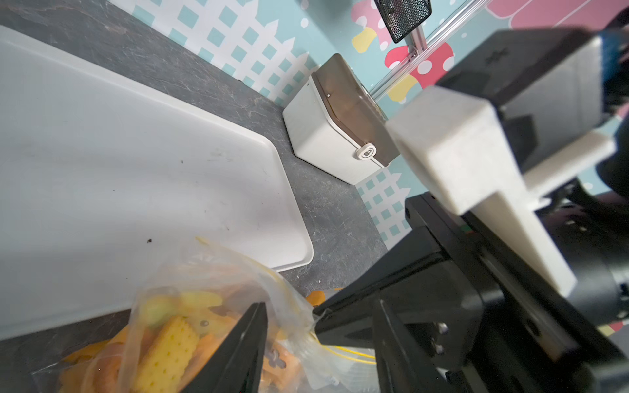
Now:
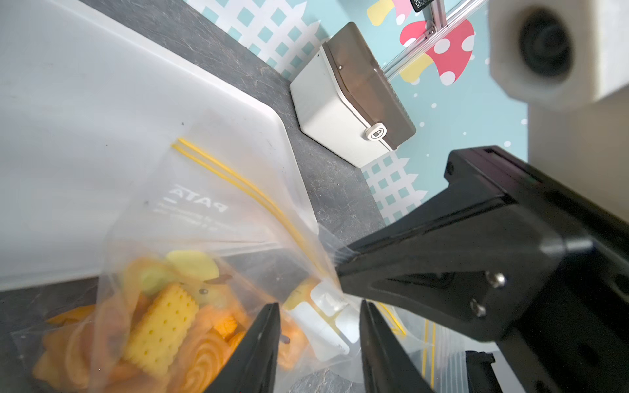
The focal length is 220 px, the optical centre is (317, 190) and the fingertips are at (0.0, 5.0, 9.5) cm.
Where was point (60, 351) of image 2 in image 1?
[75, 387]
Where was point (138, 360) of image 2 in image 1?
[145, 391]
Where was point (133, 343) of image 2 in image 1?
[140, 376]
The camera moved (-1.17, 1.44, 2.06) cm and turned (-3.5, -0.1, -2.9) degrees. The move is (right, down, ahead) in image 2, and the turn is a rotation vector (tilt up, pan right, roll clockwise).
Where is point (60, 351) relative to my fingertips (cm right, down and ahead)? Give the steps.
Same point in image 1: (75, 387)
Lens distortion: small
Without the rotation = (75, 387) rotated by (3.5, 0.1, 2.9) degrees = (79, 352)
Disparity in x = 79 - 60 = 19 px
Pixels from centre = 79 - 317 = -238 px
Depth = (focal length × move right - pixels from centre × move ahead) / disparity = (220 × (-1.17) - (-238) × 2.06) / 19 = (-257.4 - (-490.28)) / 19 = 232.88 / 19 = 12.3 cm
Right of the camera ≈ -14.4 cm
Down from the camera ≈ 8.4 cm
Offset = (right, down, depth) - fingertips = (-14.4, 8.4, 12.3) - (0.0, 5.0, 9.5) = (-14.4, 3.4, 2.8) cm
Is that point where the fingertips would close? no
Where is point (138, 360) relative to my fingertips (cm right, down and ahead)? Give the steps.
Same point in image 1: (145, 391)
Lens distortion: small
Without the rotation = (145, 391) rotated by (3.5, 0.1, 2.9) degrees = (145, 359)
Disparity in x = 145 - 138 = 7 px, too small to triangulate
Depth by eye ≈ 12.3 cm
Right of the camera ≈ -10.0 cm
Down from the camera ≈ 8.9 cm
Offset = (right, down, depth) - fingertips = (-10.0, 8.9, 12.3) - (0.0, 5.0, 9.5) = (-10.0, 3.9, 2.8) cm
Is that point where the fingertips would close? no
